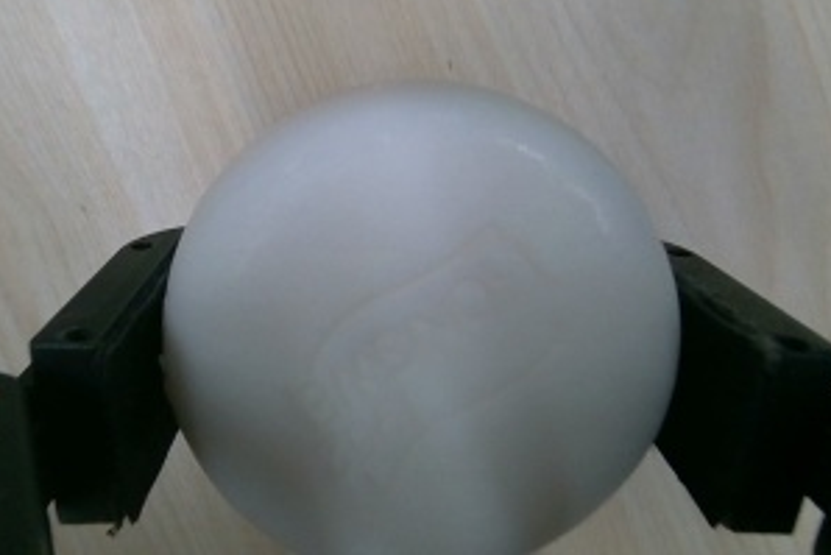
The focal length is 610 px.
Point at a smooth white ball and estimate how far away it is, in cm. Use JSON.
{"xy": [419, 324], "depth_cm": 6.6}
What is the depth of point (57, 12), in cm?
14.2
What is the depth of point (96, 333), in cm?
6.6
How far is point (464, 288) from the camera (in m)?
0.07
